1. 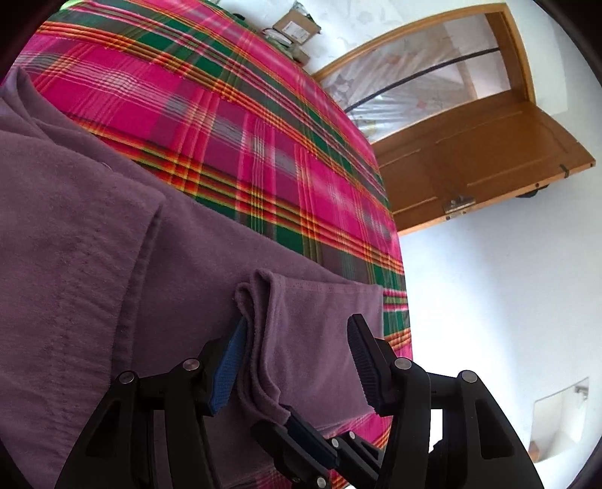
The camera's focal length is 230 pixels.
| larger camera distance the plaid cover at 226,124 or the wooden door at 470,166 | The wooden door. |
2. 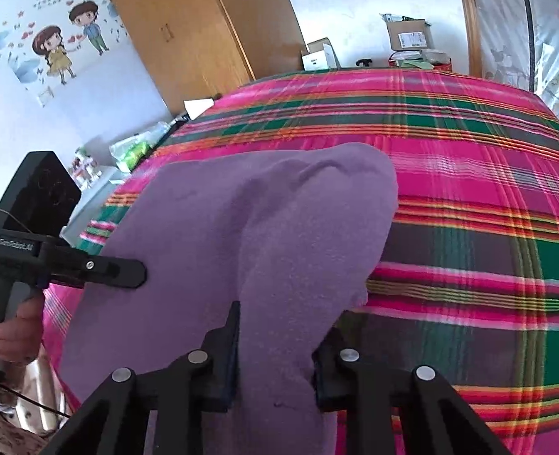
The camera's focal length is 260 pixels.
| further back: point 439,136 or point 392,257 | Point 439,136. |
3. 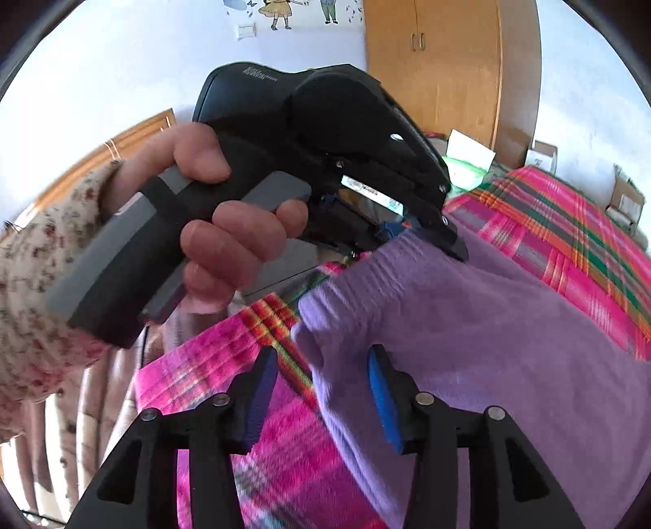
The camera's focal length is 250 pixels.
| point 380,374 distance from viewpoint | 3.5 inches. |
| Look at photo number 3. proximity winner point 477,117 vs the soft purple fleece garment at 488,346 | The soft purple fleece garment at 488,346. |
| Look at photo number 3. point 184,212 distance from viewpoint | 2.8 inches. |
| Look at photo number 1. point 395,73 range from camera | 45.3 inches. |
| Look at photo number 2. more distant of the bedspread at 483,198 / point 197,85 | Point 197,85. |
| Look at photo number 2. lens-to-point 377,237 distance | 4.5 inches. |
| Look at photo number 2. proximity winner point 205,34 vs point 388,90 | Point 388,90. |
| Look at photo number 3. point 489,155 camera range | 16.2 inches. |
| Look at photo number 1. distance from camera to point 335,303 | 7.2 inches. |
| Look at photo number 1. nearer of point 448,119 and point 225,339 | Point 225,339. |
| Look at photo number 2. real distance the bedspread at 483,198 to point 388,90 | 10.9 inches. |
